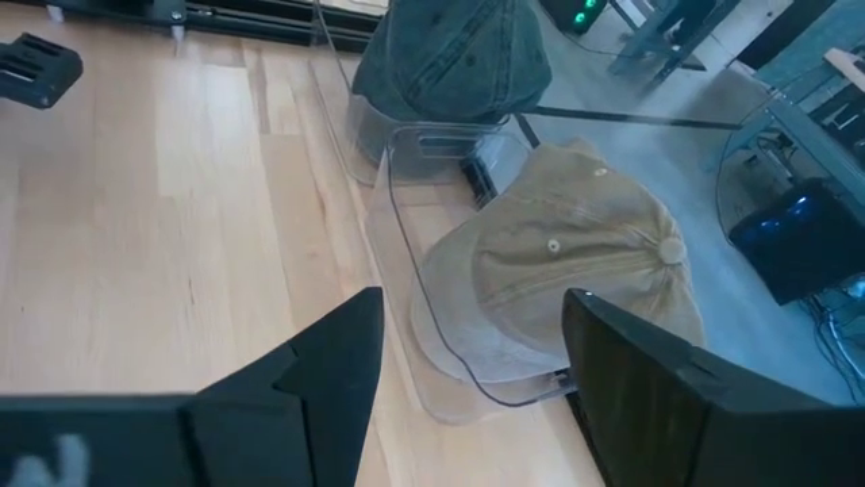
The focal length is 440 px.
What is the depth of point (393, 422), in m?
0.357
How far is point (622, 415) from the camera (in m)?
0.081
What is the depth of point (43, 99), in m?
0.312
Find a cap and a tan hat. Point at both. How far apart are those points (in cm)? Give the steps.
Cap: at (454, 66), depth ≈ 41.3 cm
Tan hat: at (575, 230), depth ≈ 29.6 cm
Offset across the image ≈ 17.4 cm
Depth offset = 41.3 - 29.6 = 11.7 cm
Straight-line distance = √(offset across the image² + depth offset²) = √(17.4² + 11.7²) = 21.0 cm
